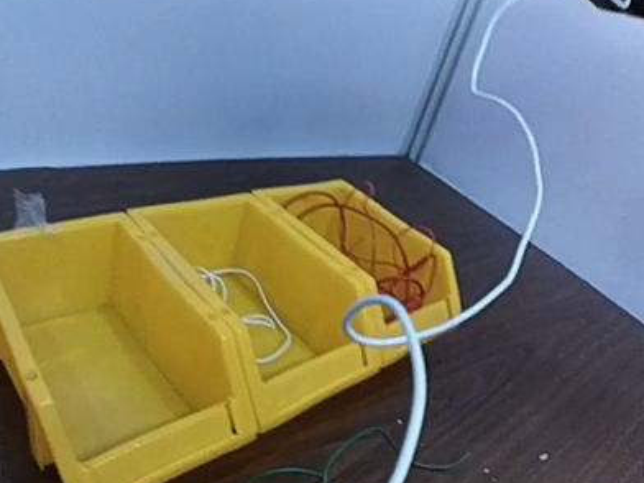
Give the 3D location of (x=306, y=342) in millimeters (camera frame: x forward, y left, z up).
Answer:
(440, 13, -81)

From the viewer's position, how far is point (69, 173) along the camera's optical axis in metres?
0.562

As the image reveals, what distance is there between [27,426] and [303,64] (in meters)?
0.596

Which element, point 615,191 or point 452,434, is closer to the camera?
point 452,434

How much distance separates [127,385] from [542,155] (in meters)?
0.700

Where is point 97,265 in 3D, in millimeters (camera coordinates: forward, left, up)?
(381, 163, -18)

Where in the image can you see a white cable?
(539, 176)

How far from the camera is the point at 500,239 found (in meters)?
0.756

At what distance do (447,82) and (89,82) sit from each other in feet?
1.977

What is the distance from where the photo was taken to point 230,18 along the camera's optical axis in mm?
637

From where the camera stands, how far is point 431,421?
40.6cm

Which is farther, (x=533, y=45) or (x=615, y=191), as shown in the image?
(x=533, y=45)

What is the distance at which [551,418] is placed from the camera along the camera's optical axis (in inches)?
17.48

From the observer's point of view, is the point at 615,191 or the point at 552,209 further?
the point at 552,209

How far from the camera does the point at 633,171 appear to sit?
0.701 metres

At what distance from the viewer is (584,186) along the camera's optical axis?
0.762 metres

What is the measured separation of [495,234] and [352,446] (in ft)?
1.595

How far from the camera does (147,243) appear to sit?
36.2cm
